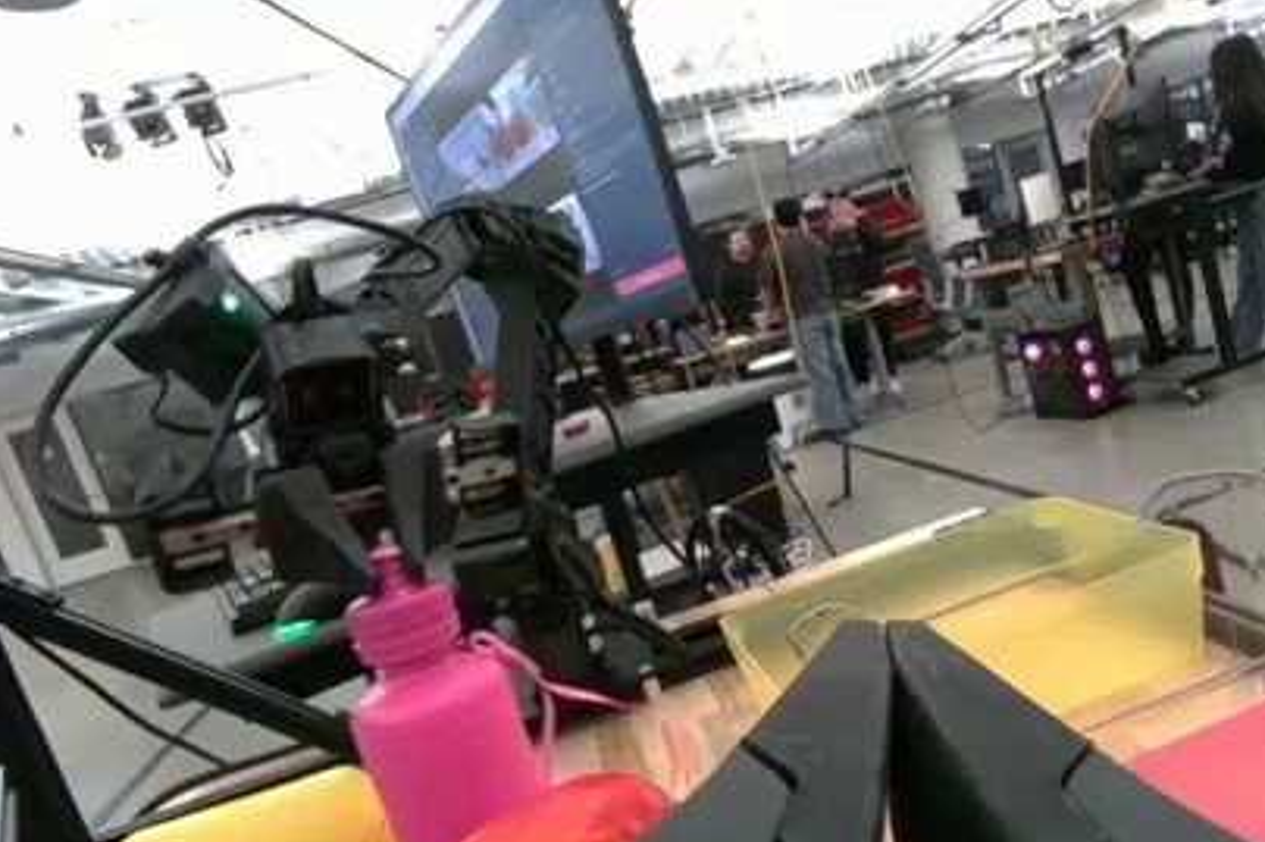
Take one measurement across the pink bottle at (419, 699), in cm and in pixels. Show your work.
True size ≈ 7.0 cm
Opposite edges: (356, 721), (507, 669)
Size in pixels = √((507 − 356)² + (721 − 669)²) = 160 px
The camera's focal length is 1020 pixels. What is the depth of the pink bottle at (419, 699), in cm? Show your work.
Distance from the camera = focal length × true size ÷ size in pixels = 1020 × 7.0 ÷ 160 = 44.6 cm
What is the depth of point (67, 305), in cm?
460.9
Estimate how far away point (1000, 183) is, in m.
5.800
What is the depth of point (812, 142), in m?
5.590
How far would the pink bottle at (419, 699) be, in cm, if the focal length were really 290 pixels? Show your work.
Distance from the camera = focal length × true size ÷ size in pixels = 290 × 7.0 ÷ 160 = 12.7 cm
